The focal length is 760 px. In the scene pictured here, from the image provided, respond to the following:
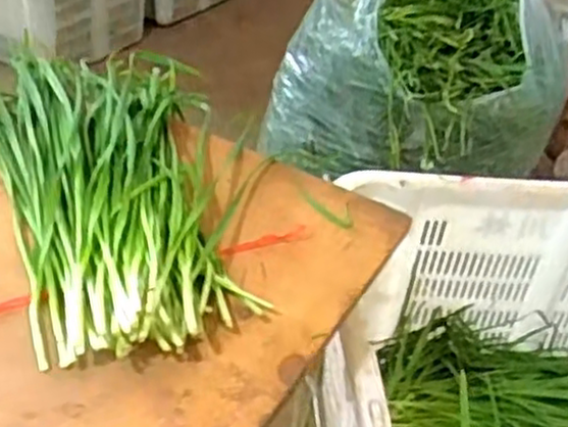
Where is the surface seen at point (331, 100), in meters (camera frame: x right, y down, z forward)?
(0.094, -0.219, 1.499)

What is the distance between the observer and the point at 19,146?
750 mm

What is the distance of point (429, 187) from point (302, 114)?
66.9cm

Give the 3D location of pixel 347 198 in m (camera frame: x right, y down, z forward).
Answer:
(0.064, -0.015, 0.775)

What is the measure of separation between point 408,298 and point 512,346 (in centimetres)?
19.2

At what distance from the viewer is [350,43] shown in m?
1.392

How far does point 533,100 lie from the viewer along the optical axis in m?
1.350

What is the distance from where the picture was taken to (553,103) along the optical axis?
1377 mm

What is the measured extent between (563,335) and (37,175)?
0.788m

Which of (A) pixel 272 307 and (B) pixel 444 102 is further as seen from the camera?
(B) pixel 444 102

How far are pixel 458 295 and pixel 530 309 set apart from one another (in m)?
0.116

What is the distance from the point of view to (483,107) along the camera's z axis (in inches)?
53.25

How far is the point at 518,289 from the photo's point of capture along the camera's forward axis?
105.0cm

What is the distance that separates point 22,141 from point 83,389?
0.300 metres

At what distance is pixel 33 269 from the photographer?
64.1cm

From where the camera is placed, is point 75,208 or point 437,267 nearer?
point 75,208

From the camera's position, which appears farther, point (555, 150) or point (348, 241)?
point (555, 150)

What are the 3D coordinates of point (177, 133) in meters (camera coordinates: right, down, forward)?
(-0.114, -0.086, 0.831)

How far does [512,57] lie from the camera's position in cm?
141.5

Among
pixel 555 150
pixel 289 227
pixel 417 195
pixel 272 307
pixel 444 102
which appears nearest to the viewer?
pixel 272 307

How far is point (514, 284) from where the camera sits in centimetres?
104.6

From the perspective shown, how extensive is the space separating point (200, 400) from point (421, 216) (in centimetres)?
48.4

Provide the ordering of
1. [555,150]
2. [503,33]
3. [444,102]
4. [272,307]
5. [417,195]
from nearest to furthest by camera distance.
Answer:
[272,307]
[417,195]
[444,102]
[503,33]
[555,150]
